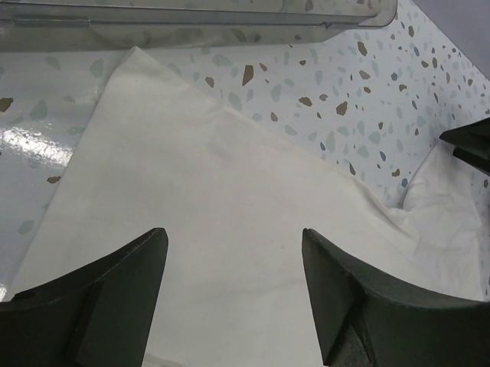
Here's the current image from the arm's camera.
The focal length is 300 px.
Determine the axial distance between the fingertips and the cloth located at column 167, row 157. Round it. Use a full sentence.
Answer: Along the tool axis, the cloth located at column 167, row 157 sits beyond the tool tip by 5 inches.
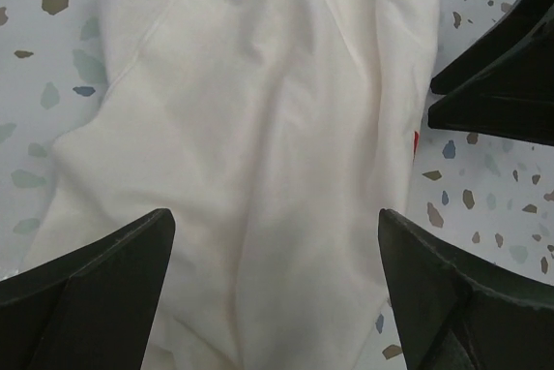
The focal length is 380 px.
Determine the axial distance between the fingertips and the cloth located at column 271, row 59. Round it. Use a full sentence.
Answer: Along the tool axis, the cloth located at column 271, row 59 sits beyond the tool tip by 4 inches.
